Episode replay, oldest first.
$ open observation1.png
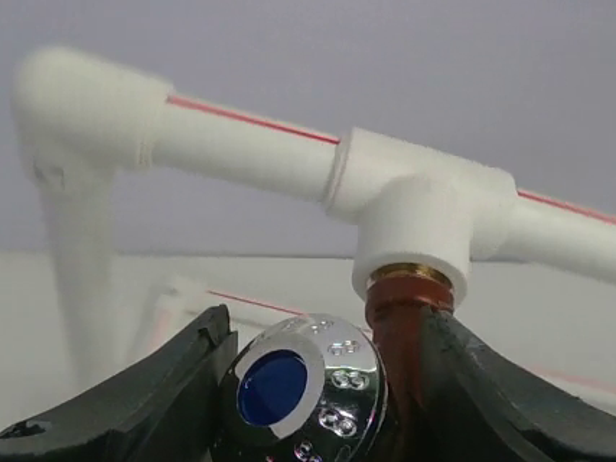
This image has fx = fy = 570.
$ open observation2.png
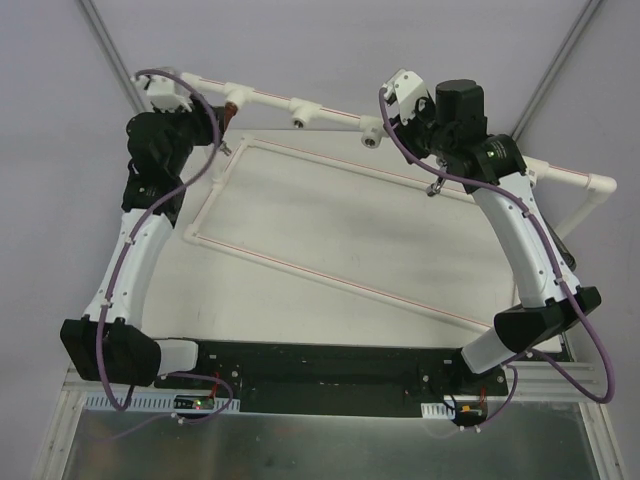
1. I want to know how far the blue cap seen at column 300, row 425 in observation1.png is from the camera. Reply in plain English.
The blue cap seen at column 300, row 425 in observation1.png sits about 96 millimeters away.
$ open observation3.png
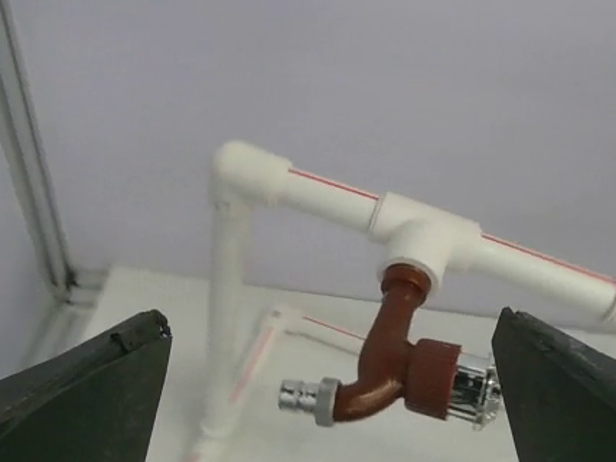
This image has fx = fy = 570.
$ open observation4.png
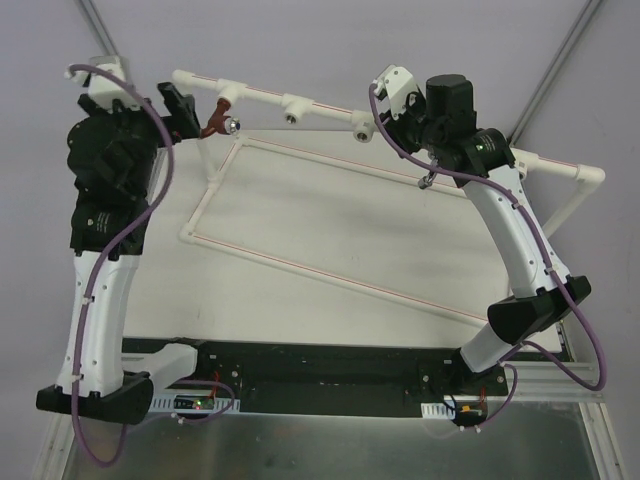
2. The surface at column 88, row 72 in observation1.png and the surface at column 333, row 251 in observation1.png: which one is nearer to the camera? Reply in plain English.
That's the surface at column 88, row 72 in observation1.png.
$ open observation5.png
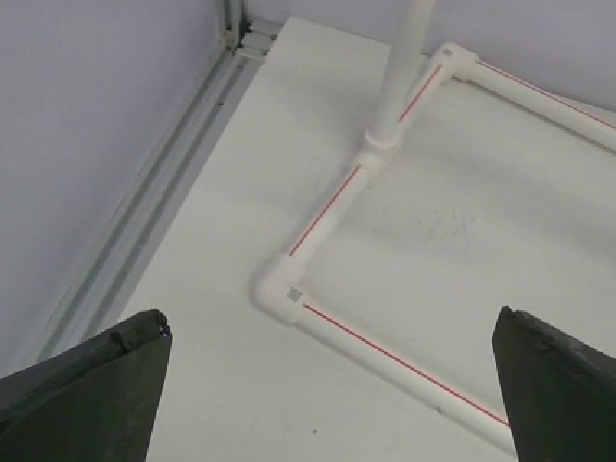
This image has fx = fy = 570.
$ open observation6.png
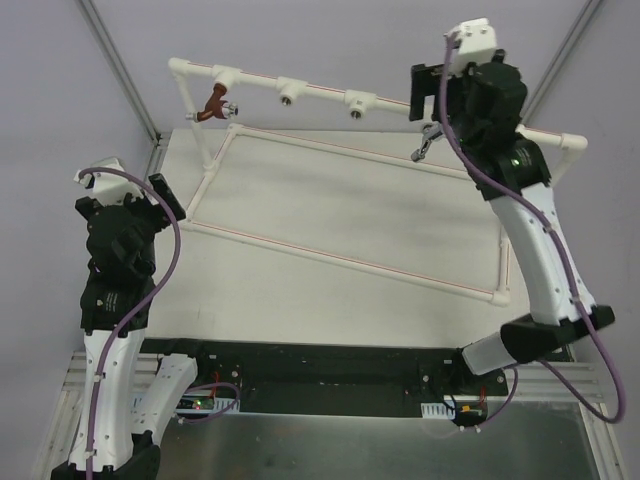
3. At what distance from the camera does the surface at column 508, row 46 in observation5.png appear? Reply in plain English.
The surface at column 508, row 46 in observation5.png sits about 671 millimeters away.
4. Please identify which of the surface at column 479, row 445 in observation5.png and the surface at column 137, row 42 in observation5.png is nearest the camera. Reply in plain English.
The surface at column 479, row 445 in observation5.png is in front.
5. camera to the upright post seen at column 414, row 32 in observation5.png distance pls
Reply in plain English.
It's roughly 452 millimeters from the lens.
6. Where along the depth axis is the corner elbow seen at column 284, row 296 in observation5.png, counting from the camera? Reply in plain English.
It's 511 millimeters away.
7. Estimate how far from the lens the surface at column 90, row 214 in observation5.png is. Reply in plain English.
The camera is 586 millimeters from the surface at column 90, row 214 in observation5.png.
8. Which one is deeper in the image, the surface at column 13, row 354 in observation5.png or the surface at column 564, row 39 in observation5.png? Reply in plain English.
The surface at column 564, row 39 in observation5.png is more distant.
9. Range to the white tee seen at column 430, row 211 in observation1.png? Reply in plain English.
173 millimeters or so.
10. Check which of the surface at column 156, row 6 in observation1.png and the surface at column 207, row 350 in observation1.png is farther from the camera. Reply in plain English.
The surface at column 156, row 6 in observation1.png, it's more distant.
